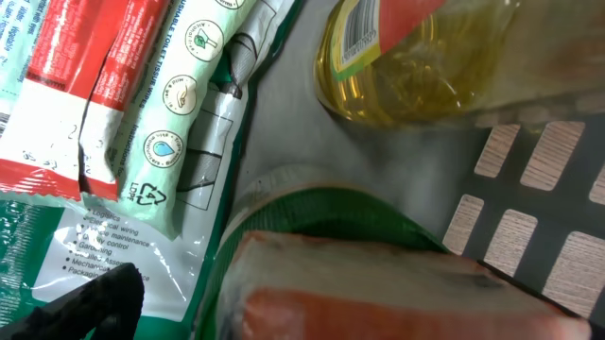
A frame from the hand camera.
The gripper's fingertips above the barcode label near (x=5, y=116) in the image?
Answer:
No
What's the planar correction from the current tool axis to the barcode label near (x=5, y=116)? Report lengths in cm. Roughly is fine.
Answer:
Left 8 cm, then up 5 cm
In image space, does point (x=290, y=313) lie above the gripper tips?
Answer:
No
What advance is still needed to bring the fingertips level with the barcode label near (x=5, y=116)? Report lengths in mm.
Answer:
12 mm
